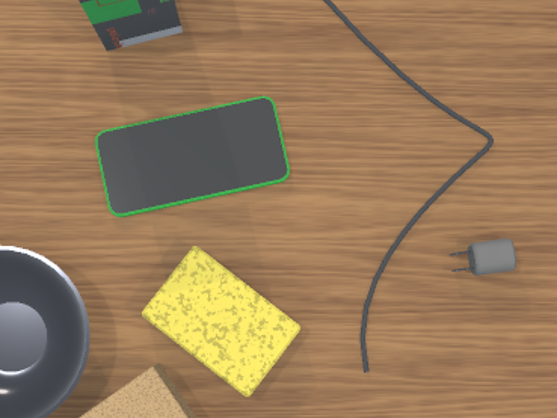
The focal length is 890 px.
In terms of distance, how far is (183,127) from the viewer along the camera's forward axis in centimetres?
70.7

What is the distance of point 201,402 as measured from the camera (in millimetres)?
689

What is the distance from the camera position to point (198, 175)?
0.702 m

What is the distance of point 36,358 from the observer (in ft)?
2.250

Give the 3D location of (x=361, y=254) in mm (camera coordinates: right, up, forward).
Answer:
(66, -36, 706)

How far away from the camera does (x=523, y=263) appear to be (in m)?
0.708

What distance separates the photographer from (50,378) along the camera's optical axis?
26.67 inches

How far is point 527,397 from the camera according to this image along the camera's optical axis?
2.281 feet

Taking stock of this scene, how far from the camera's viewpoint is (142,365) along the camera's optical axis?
69.1 cm

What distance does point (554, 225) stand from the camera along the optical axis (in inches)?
28.05
